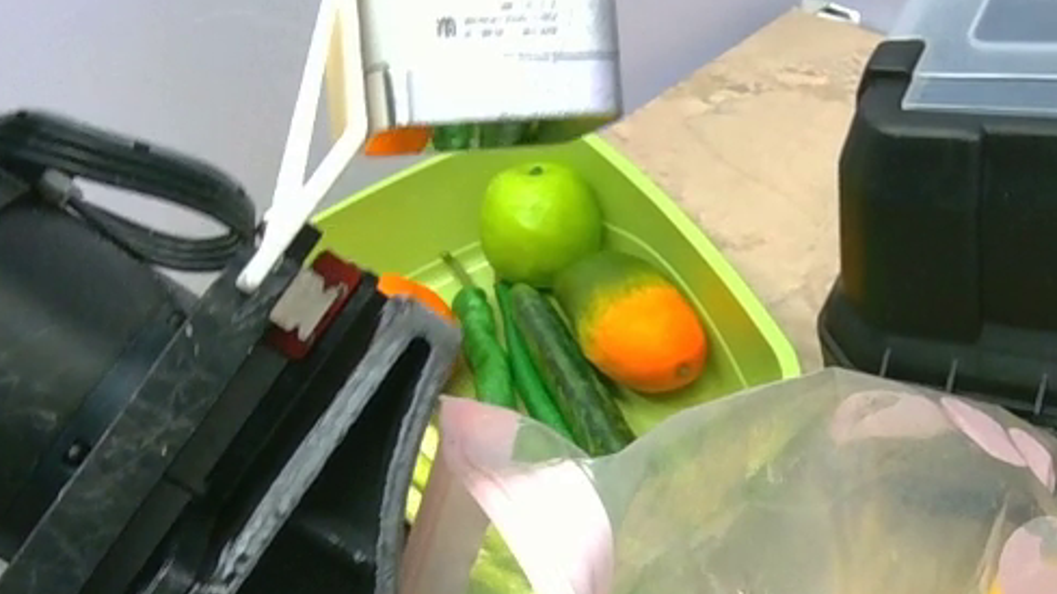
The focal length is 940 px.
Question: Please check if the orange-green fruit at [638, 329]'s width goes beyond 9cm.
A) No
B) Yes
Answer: A

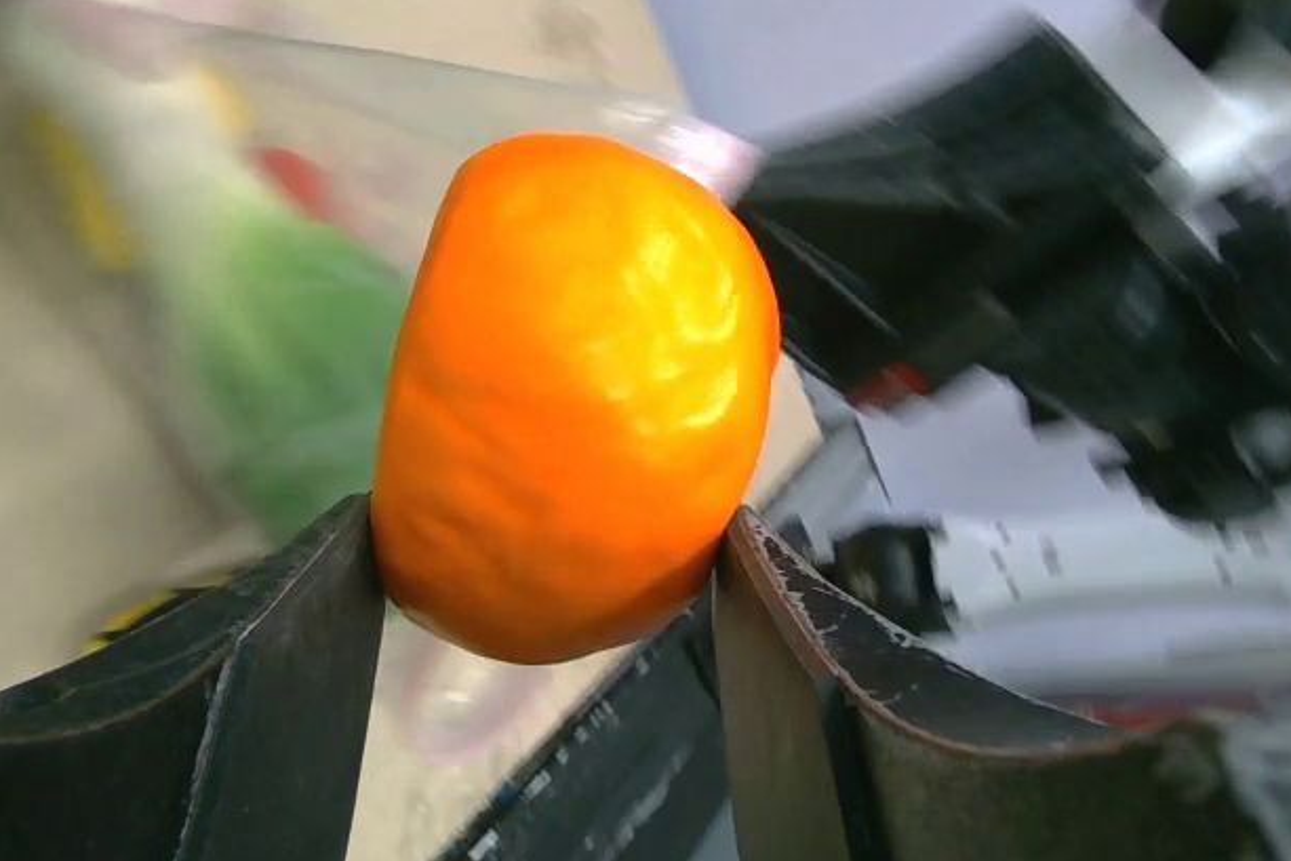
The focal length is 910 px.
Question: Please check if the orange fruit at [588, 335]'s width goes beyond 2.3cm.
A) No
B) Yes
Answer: B

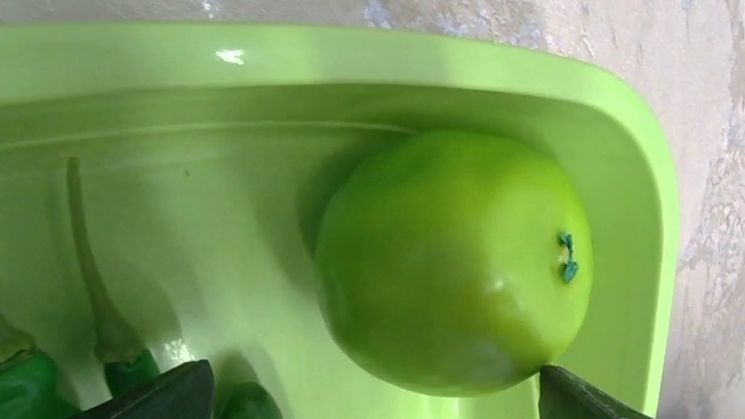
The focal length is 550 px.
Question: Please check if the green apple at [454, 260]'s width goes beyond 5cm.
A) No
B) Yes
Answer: B

